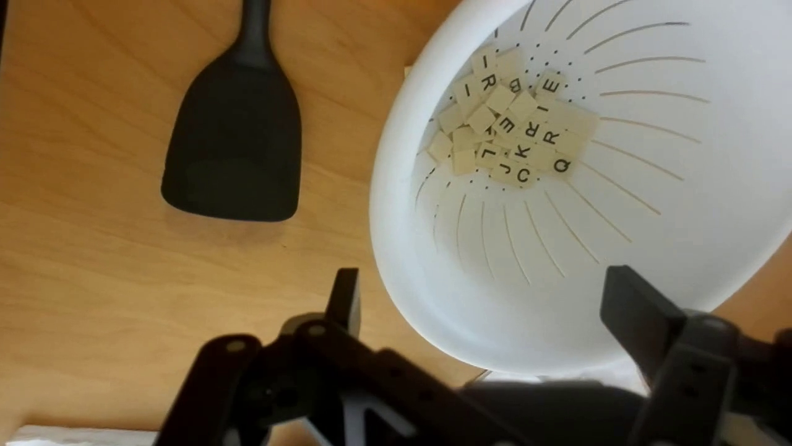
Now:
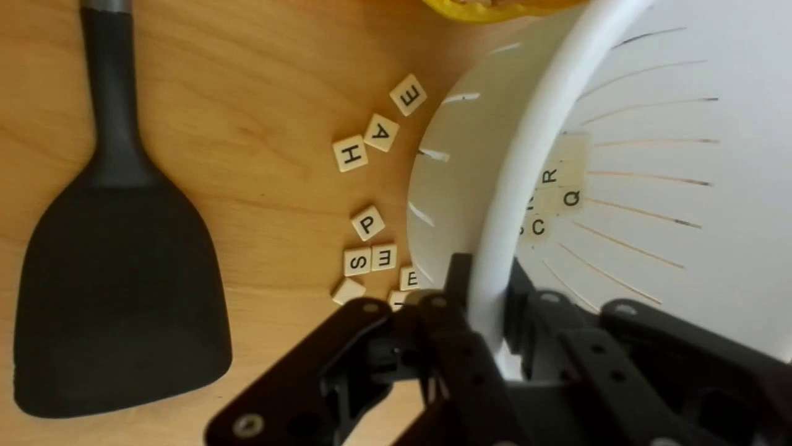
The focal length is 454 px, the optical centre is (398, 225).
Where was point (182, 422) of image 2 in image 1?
[255, 256]
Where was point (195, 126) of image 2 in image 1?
[306, 32]
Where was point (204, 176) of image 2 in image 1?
[305, 72]
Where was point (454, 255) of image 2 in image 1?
moved
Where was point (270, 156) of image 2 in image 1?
[355, 67]
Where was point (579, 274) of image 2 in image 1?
[590, 224]
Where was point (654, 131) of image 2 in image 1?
[681, 106]
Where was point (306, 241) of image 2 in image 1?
[370, 142]
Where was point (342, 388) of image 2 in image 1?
on the gripper
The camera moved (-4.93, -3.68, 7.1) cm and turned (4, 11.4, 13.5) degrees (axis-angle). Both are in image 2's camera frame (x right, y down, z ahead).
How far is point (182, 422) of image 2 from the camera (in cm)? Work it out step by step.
Match in image 1: (255, 256)
Lens distortion: small
Corrected for the turn = (255, 256) rotated by (-4, -11.4, -13.5) degrees = (163, 339)
Shift in y = 339 − 422 = -83 px
Pixels from centre = 339 − 225 = 114 px
Depth = (focal length × move down − pixels from centre × move ahead) / shift = (454 × (-3.68) − 114 × 7.1) / (-83) = (-1670.72 − 809.4) / (-83) = -2480.12 / (-83) = 29.9 cm
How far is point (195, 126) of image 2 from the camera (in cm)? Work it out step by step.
Match in image 1: (306, 32)
Lens distortion: small
Corrected for the turn = (306, 32) rotated by (-4, -11.4, -13.5) degrees = (169, 94)
Shift in y = 94 − 126 = -32 px
Pixels from centre = 94 − 225 = -131 px
Depth = (focal length × move down − pixels from centre × move ahead) / shift = (454 × (-3.68) − (-131) × 7.1) / (-32) = (-1670.72 − (-930.1)) / (-32) = -740.62 / (-32) = 23.1 cm
